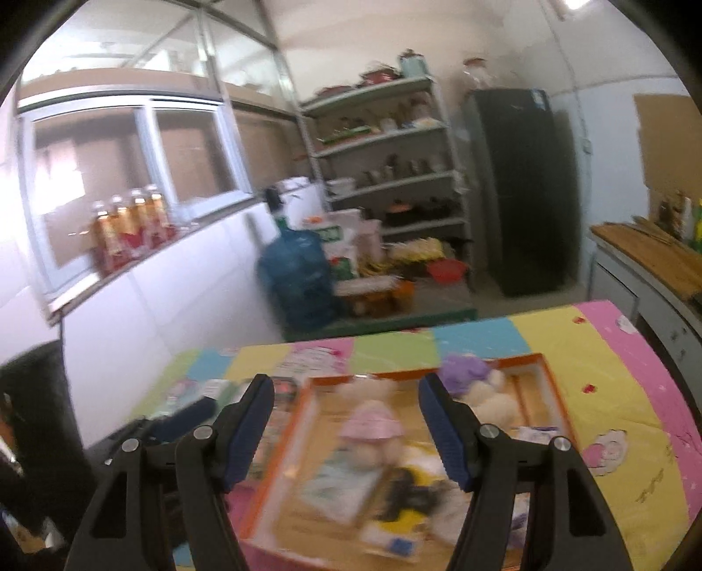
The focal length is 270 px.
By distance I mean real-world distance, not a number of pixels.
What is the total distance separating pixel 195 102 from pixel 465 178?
1.652 meters

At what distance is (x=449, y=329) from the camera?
0.404 m

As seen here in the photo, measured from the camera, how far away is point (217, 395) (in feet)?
0.987

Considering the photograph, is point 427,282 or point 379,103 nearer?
point 427,282

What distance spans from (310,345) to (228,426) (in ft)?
1.328

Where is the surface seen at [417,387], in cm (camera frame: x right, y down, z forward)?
(8.4, 9.7, 31.1)

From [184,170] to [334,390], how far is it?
0.998 meters

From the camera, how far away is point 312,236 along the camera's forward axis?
1013 mm

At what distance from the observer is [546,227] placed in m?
1.425

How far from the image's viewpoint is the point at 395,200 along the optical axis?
6.502 feet

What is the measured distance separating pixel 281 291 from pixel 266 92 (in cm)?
155.2

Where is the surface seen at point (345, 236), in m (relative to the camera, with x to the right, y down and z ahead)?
(-0.014, -0.363, 1.348)

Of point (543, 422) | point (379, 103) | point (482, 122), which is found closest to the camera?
point (543, 422)

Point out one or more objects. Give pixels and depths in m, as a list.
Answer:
- plush toys [373, 439]: 0.221 m
- orange-rimmed box [291, 448]: 0.268 m

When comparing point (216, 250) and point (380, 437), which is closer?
point (380, 437)

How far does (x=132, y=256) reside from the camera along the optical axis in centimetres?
50.3

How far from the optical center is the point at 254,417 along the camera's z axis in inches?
3.55

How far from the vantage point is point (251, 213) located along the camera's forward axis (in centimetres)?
104.3
